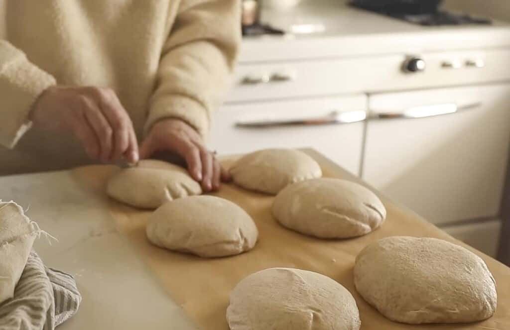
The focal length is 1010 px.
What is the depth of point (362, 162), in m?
2.181
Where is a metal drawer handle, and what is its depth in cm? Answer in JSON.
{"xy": [307, 121], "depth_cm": 207.4}
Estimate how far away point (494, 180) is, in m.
2.344
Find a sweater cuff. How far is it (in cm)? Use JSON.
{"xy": [179, 112], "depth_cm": 150.7}
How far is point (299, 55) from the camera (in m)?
2.014
